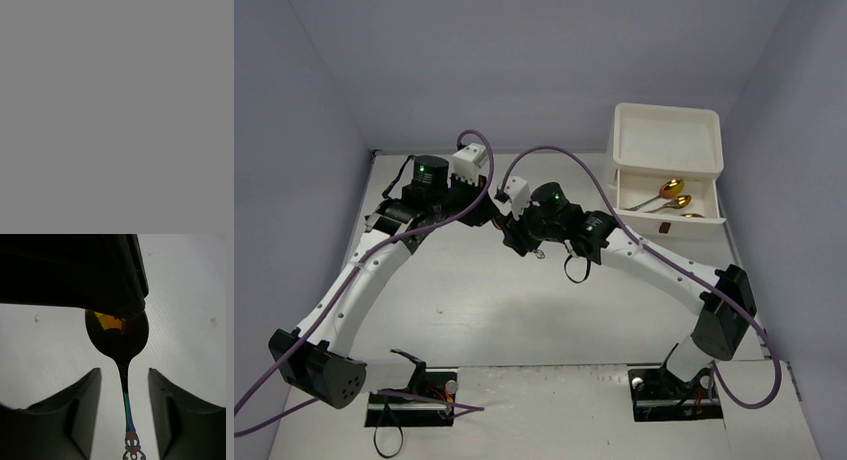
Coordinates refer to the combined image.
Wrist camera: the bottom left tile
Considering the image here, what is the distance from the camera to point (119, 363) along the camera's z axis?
11.4 centimetres

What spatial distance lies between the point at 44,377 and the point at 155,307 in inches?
10.16

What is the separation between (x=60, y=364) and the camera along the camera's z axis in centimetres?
36.7

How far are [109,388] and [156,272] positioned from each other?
253 millimetres

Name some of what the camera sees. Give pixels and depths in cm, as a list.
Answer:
- small spoon (118,334): 10.4 cm

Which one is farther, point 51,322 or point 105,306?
point 51,322

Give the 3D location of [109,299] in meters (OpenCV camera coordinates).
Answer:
(-0.001, -0.019, 0.073)

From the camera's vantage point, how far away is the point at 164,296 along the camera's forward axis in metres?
0.369

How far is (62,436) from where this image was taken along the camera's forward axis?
0.065 meters

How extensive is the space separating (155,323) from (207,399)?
6.82 inches

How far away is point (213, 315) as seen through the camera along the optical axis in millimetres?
354

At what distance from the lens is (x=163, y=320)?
0.362m

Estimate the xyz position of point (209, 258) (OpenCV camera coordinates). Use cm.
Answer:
(20.1, -18.5, 37.2)

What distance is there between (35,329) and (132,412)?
252 mm

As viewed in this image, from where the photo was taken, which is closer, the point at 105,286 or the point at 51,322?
the point at 105,286

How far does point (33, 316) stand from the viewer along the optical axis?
1.273 ft

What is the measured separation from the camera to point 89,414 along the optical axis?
0.357 feet

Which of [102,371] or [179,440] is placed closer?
[179,440]
